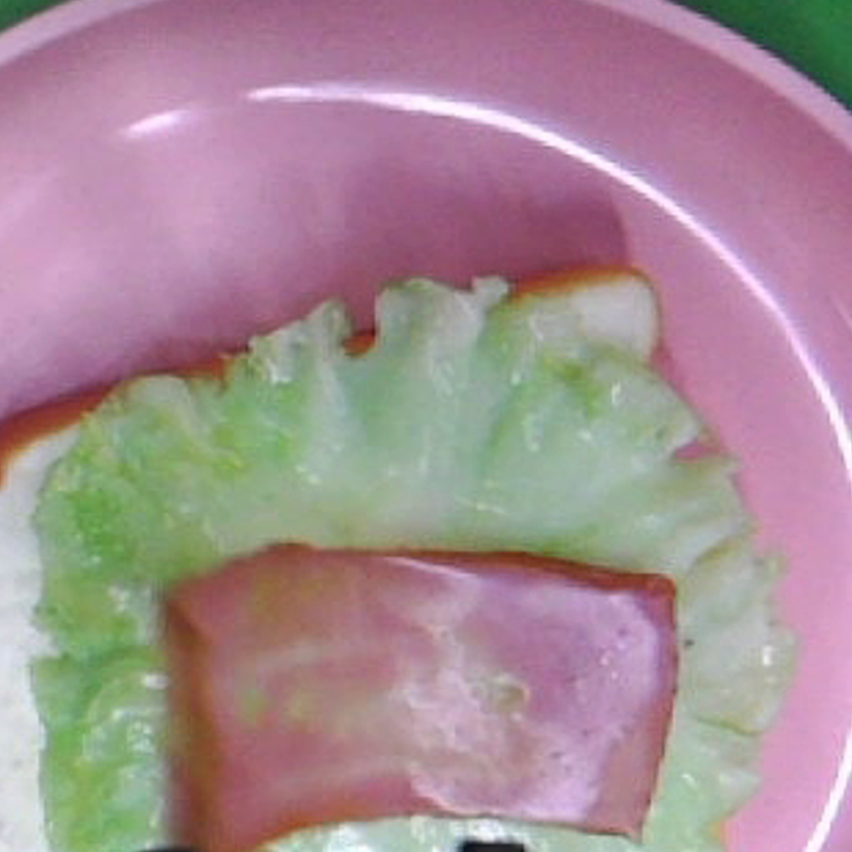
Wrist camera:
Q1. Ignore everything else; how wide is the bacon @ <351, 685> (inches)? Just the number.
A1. 1.6

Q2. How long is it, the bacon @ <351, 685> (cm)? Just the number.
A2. 7.4

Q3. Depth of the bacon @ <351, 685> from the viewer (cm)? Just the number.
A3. 19.4

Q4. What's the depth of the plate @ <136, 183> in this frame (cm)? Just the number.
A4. 19.6

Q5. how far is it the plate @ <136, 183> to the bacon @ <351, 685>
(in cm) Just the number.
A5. 7.9

